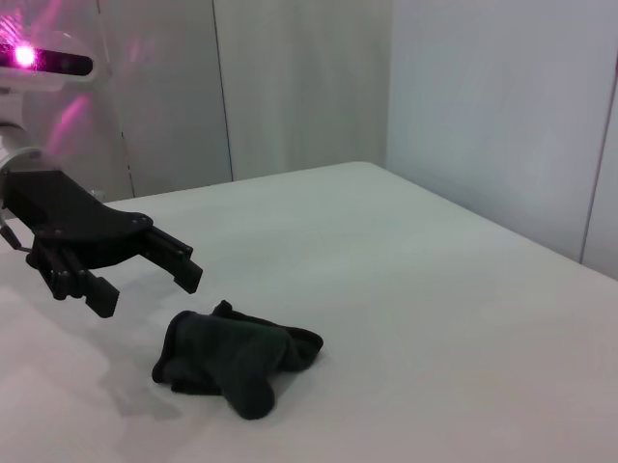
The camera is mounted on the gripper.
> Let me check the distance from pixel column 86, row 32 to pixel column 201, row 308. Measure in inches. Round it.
About 53 inches.
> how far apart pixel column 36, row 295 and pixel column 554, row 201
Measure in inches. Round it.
About 21 inches.
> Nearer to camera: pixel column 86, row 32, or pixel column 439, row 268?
Pixel column 439, row 268.
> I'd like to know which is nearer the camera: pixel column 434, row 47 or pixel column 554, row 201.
Pixel column 554, row 201.
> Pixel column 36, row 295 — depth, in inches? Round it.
About 22 inches.
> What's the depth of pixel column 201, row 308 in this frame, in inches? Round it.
About 21 inches.
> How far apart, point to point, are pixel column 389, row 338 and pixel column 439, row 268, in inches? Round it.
About 5 inches.
